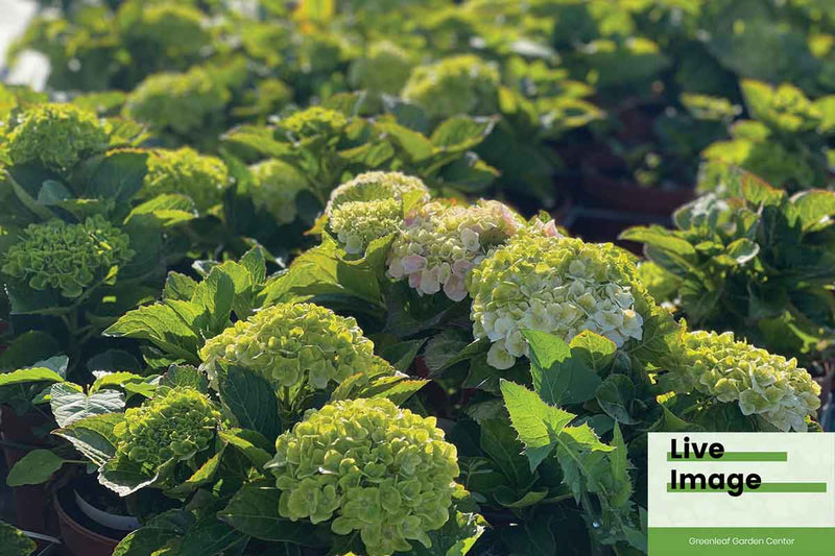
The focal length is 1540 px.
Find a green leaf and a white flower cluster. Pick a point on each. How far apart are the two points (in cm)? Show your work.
Green leaf: at (267, 517), depth ≈ 130.1 cm
White flower cluster: at (551, 294), depth ≈ 141.6 cm
Offset in the image plane ≈ 31.3 cm
Depth offset = 141.6 - 130.1 = 11.5 cm
Total distance = √(offset in the image plane² + depth offset²) = √(31.3² + 11.5²) = 33.3 cm
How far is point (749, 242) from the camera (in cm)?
176.0
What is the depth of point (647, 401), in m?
1.417
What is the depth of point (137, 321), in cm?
146.7
